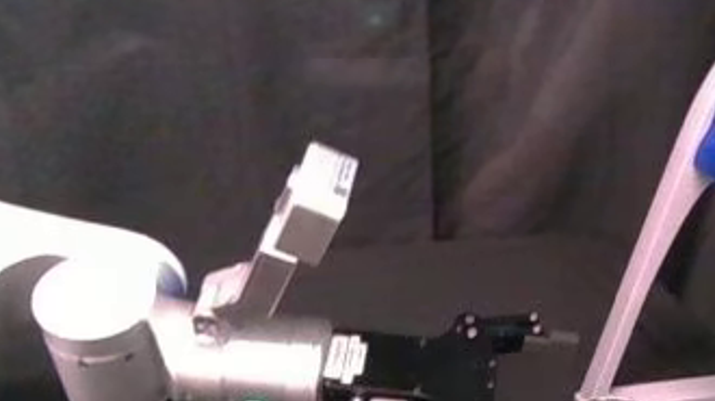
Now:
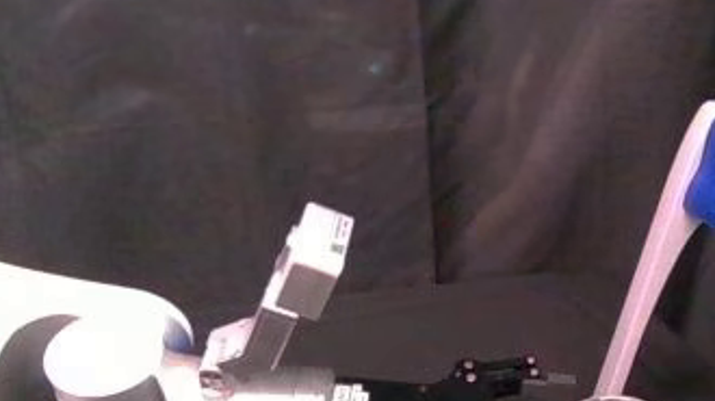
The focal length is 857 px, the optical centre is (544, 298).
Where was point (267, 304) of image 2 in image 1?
[265, 248]
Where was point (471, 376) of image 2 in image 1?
[472, 331]
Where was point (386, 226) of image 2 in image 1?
[384, 181]
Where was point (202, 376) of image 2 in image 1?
[196, 321]
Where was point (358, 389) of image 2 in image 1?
[356, 340]
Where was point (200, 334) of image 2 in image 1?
[194, 279]
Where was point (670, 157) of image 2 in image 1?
[681, 115]
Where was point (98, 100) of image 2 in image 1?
[90, 39]
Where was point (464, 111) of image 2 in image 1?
[468, 64]
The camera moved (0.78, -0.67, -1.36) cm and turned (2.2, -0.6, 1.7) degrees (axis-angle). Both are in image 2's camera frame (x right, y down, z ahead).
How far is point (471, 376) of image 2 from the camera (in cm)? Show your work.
Match in image 1: (472, 331)
Lens distortion: small
Without the rotation = (472, 331) rotated by (-2.2, 0.6, -1.7) degrees = (482, 366)
Disparity in x = 482 - 471 = 11 px
Pixels from centre = 482 - 544 = -62 px
Depth = (focal length × move right - pixels from centre × move ahead) / disparity = (857 × 0.78 - (-62) × (-1.36)) / 11 = (668.46 - 84.32) / 11 = 584.14 / 11 = 53.1 cm
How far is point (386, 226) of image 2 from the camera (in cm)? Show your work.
Match in image 1: (384, 181)
Lens distortion: small
Without the rotation = (384, 181) rotated by (-2.2, 0.6, -1.7) degrees = (391, 219)
Disparity in y = 219 - 226 = -7 px, too small to triangulate
Estimated depth ≈ 90.6 cm
